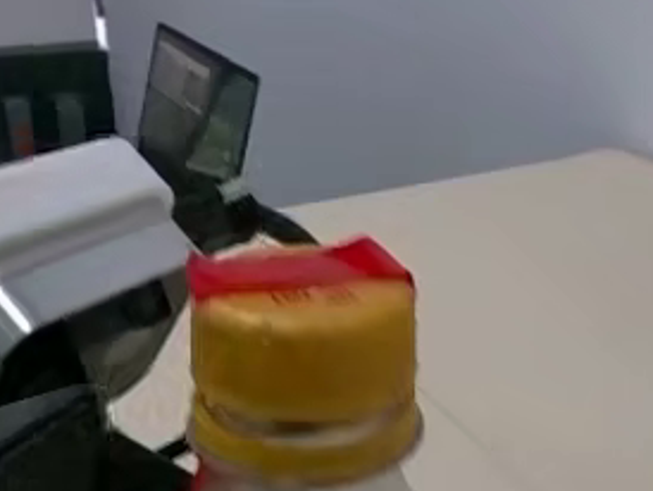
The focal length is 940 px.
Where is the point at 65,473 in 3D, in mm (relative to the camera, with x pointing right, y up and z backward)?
(-25, -22, -88)

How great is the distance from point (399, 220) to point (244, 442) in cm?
60.0

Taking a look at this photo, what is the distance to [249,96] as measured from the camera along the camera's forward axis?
78.6 cm

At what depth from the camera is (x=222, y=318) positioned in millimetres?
102

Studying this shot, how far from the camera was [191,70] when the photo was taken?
855 mm

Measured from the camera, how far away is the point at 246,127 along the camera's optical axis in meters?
0.795

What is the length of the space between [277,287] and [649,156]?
2.502 ft

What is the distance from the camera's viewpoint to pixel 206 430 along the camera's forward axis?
0.360 feet

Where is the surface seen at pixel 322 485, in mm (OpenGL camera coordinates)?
(-1, -28, -106)

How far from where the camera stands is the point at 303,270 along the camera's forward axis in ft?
0.361

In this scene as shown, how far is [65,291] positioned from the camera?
0.415 ft

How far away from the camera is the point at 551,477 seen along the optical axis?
42.1cm

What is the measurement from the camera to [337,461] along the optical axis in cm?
10.3

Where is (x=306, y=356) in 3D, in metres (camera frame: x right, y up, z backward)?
(-0.002, -0.012, -0.098)
